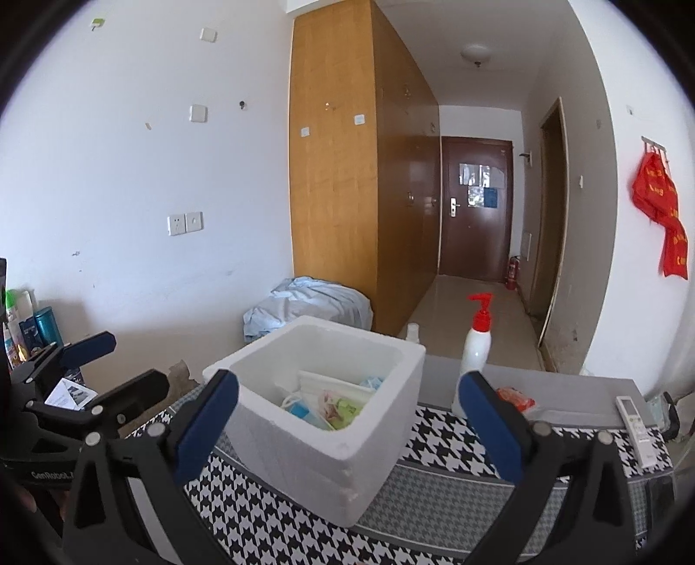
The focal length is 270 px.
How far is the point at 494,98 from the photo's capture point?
2.294m

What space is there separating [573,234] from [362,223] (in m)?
1.454

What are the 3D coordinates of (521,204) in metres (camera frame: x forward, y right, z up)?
(2.915, 2.370, 1.239)

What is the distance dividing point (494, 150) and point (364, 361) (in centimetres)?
381.4

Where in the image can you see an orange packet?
[514, 399]

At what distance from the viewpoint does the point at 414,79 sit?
1.778 m

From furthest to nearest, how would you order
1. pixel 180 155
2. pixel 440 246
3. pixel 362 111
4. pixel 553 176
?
pixel 440 246 > pixel 553 176 > pixel 362 111 > pixel 180 155

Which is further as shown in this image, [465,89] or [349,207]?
[465,89]

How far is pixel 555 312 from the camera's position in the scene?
61.54 inches

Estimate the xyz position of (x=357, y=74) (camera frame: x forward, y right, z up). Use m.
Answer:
(1.123, 0.055, 1.254)

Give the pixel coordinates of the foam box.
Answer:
[321, 417]

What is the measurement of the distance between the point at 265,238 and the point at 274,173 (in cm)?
39.6

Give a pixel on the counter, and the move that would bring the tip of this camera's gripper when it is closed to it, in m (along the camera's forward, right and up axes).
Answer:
(435, 487), offset (0.127, 0.108, -0.203)

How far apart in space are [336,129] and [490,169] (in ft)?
8.912

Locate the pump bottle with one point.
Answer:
[476,352]

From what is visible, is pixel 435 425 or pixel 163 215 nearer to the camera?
pixel 435 425

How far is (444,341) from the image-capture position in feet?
6.689

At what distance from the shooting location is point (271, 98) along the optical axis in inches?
48.28

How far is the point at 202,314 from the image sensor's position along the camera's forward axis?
1.156 meters

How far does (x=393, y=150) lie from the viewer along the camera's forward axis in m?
1.483

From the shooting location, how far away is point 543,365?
156.6cm
